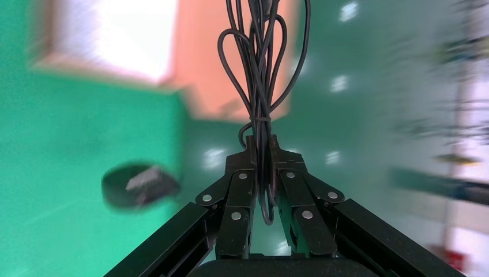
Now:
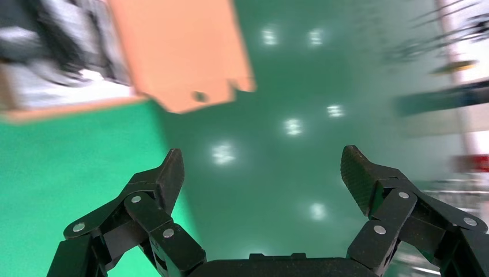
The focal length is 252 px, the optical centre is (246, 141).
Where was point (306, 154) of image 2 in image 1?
hidden
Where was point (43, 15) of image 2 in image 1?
out of view
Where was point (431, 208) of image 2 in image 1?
on the gripper
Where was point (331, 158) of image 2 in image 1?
hidden
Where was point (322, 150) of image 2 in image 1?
hidden
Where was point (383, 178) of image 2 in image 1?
on the gripper
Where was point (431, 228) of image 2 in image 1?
on the gripper
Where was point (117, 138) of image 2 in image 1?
[134, 119]
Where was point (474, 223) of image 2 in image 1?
on the gripper
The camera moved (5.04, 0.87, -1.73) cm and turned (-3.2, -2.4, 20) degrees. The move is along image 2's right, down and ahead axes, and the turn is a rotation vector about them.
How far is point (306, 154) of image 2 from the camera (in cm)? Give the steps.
Same point in image 1: hidden, so can't triangulate
Depth ≈ 68.7 cm
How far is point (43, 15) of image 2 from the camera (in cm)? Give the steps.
Same point in image 1: out of view, so can't triangulate
Depth ≈ 35.3 cm
